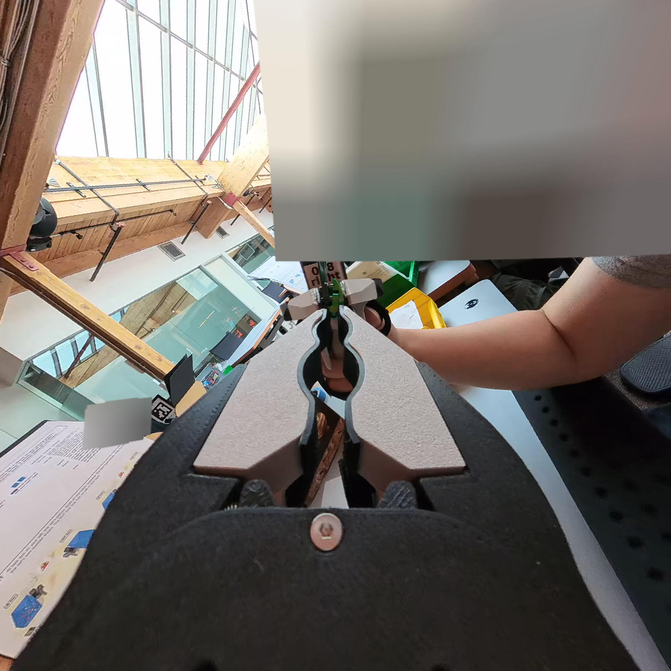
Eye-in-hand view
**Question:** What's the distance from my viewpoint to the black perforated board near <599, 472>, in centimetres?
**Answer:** about 28.2 cm

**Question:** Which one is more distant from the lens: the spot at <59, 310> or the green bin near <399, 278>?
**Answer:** the spot at <59, 310>

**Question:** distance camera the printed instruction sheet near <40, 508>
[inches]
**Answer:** about 17.0 in

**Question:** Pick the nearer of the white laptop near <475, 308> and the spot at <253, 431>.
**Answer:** the spot at <253, 431>

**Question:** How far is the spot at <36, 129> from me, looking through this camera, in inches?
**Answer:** about 77.9 in

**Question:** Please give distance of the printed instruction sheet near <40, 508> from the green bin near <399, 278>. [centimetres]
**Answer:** about 90.1 cm

